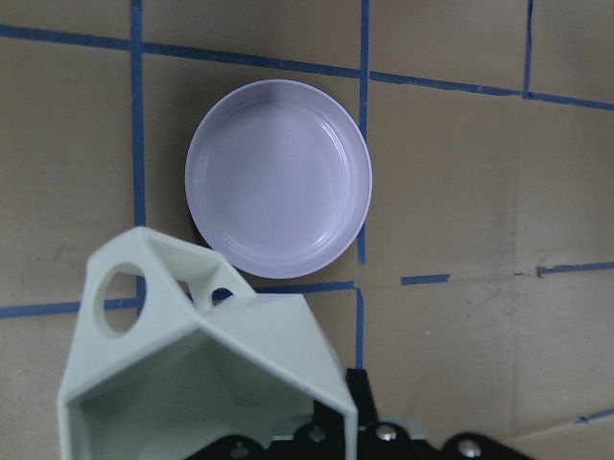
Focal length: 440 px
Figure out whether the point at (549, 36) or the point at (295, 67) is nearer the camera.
Going with the point at (295, 67).
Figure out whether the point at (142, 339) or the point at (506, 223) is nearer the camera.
Going with the point at (142, 339).
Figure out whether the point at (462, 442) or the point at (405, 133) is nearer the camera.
Going with the point at (462, 442).
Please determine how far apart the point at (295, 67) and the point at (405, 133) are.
Roughly 153 millimeters.
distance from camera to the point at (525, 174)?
The point at (525, 174) sits about 602 millimeters away.
